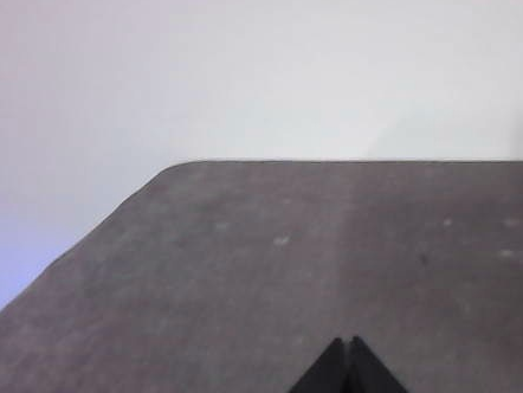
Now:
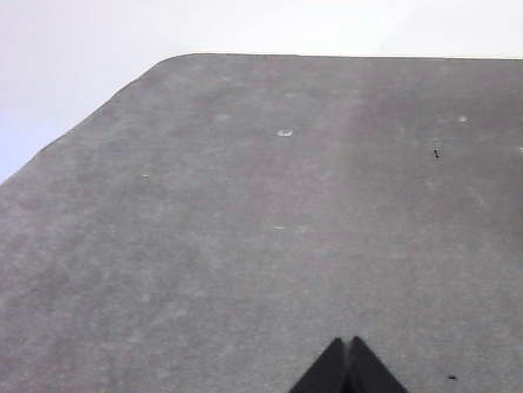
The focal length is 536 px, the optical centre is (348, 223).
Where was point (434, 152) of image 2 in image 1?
[422, 257]
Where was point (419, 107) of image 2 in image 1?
[407, 211]
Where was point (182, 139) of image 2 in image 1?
[185, 249]
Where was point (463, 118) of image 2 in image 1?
[448, 222]
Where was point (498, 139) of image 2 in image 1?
[482, 243]
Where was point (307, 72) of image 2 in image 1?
[301, 178]
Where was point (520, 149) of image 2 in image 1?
[502, 253]
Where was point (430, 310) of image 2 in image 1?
out of view
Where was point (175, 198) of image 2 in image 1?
[178, 311]
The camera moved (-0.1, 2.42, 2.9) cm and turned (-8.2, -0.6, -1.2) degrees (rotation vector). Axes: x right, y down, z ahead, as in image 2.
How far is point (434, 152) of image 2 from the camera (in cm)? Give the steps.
In image 1: (422, 257)
Lens distortion: small
Without the rotation = (422, 257) rotated by (8.2, 0.6, 1.2) degrees = (428, 182)
Disparity in y = 182 - 152 = 30 px
Pixels from centre = 182 - 223 = -41 px
Depth = (focal length × move down - pixels from centre × move ahead) / disparity = (536 × 2.42 - (-41) × 2.9) / 30 = (1297.12 - (-118.9)) / 30 = 1416.02 / 30 = 47.2 cm
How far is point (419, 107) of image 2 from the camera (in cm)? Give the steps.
In image 1: (407, 211)
Lens distortion: small
Without the rotation = (407, 211) rotated by (8.2, 0.6, 1.2) degrees = (415, 135)
Disparity in y = 135 - 107 = 28 px
Pixels from centre = 135 - 223 = -88 px
Depth = (focal length × move down - pixels from centre × move ahead) / disparity = (536 × 2.42 - (-88) × 2.9) / 28 = (1297.12 - (-255.2)) / 28 = 1552.32 / 28 = 55.4 cm
